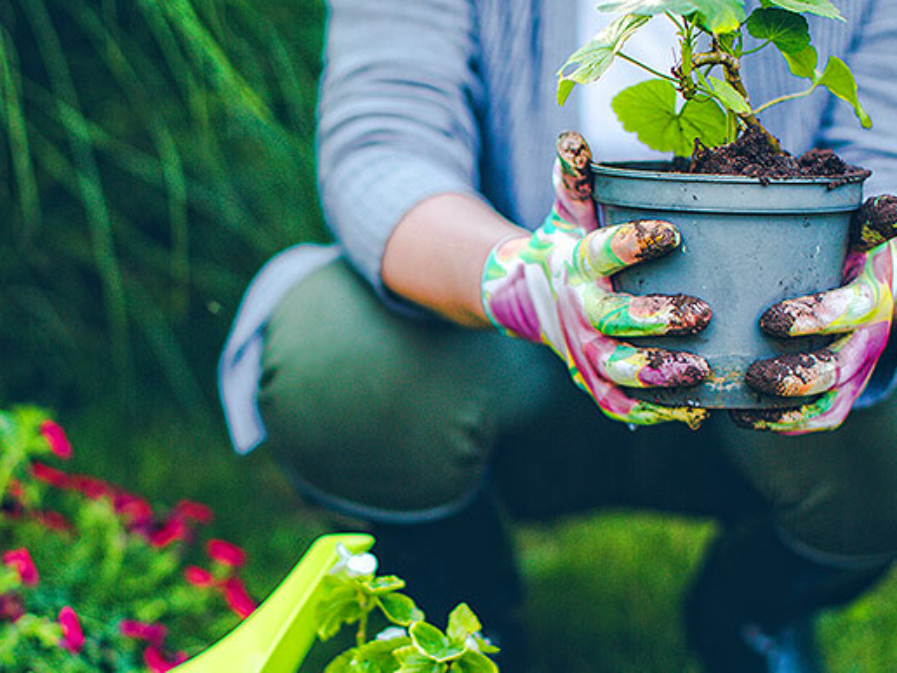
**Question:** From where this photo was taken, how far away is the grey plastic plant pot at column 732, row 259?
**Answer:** 0.99m

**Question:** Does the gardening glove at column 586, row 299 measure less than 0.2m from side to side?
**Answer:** yes

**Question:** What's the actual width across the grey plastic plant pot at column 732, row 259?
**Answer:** 0.13m

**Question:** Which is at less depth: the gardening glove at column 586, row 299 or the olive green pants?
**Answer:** the gardening glove

